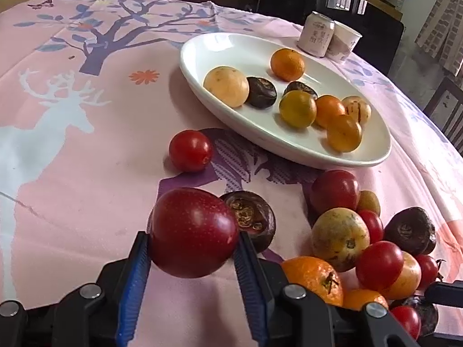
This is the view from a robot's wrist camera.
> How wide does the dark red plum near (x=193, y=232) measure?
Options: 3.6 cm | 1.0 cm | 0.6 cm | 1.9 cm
3.6 cm
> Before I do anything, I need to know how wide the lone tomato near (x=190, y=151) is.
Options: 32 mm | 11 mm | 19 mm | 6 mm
32 mm
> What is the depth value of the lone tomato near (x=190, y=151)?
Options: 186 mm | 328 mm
186 mm
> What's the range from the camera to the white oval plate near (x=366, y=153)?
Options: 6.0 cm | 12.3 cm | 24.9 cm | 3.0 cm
24.9 cm
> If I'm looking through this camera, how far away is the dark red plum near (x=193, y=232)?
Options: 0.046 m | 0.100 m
0.100 m
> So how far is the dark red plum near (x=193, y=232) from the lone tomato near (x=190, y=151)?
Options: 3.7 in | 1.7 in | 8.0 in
3.7 in
